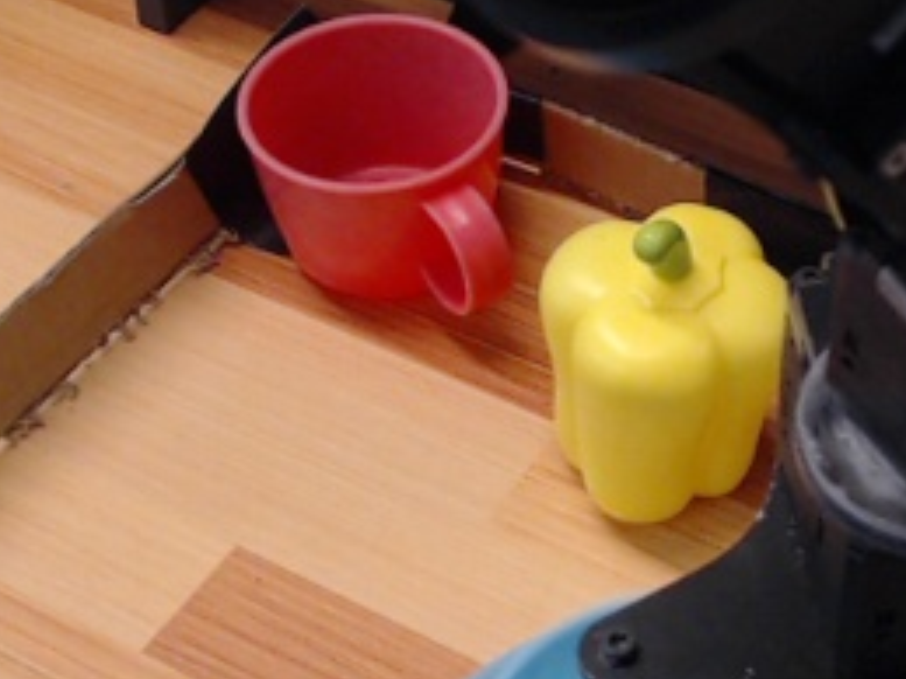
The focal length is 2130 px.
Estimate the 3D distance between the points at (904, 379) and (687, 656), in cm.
7.0
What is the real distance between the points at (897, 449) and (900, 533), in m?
0.011
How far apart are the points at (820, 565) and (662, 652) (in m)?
0.027
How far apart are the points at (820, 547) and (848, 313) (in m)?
0.052
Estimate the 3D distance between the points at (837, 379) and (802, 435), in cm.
0.9
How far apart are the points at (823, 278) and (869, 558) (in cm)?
4.5
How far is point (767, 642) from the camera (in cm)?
32.1
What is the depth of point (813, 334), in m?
0.303
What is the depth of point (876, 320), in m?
0.270
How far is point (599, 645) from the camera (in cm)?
32.1
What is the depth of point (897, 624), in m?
0.307
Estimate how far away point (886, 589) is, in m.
0.299
